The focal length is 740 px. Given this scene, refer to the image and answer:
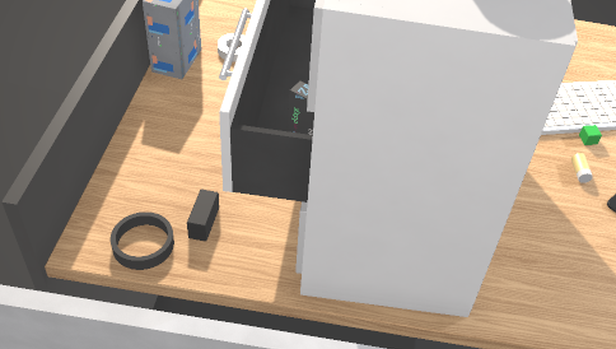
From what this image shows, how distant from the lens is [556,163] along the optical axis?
4.361 feet

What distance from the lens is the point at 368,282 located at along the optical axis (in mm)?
1077

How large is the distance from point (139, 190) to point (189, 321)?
544 millimetres

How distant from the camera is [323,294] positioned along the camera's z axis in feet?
3.67

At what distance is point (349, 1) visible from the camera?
2.428ft

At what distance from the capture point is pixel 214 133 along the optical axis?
1.34 meters

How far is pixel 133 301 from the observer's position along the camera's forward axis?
1.63 meters

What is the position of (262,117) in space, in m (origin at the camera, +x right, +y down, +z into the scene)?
(-0.066, -0.084, 1.101)

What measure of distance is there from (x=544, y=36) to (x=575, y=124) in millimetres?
715

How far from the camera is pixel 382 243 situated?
100.4cm

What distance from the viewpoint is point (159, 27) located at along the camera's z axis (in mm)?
1342

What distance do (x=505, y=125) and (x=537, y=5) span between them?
13.6 cm

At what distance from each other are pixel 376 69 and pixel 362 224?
0.27 m

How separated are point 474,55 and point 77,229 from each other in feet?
2.36

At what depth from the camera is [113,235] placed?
115.5 cm

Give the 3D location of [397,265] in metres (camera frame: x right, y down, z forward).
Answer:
(0.126, 0.128, 1.037)

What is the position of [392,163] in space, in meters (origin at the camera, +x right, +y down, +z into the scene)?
(0.102, -0.013, 0.882)
